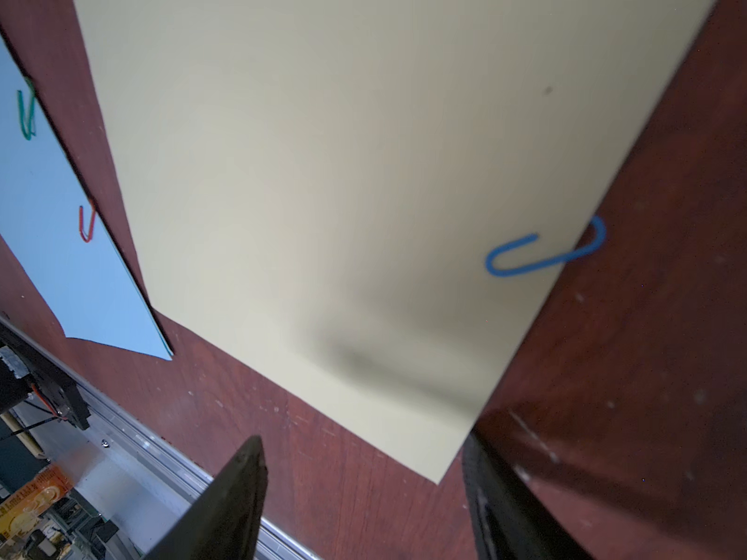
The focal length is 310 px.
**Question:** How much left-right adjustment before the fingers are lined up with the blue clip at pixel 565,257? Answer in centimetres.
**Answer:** right: 3.9 centimetres

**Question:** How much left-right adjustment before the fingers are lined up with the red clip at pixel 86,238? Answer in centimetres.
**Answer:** left: 13.6 centimetres

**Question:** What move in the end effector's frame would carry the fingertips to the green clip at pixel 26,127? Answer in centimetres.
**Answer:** left: 14.4 centimetres, up: 8.1 centimetres and forward: 8.0 centimetres

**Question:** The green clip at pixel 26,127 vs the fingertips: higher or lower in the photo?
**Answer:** higher

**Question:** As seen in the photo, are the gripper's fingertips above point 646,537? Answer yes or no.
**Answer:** yes

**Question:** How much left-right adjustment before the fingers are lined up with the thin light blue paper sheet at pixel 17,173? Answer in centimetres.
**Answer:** left: 17.4 centimetres

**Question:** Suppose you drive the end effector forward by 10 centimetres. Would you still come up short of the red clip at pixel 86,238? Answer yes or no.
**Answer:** no

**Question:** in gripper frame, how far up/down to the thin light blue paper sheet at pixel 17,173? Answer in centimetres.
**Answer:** up: 6.0 centimetres

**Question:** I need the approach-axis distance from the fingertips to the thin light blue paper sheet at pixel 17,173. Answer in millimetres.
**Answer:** 95 millimetres

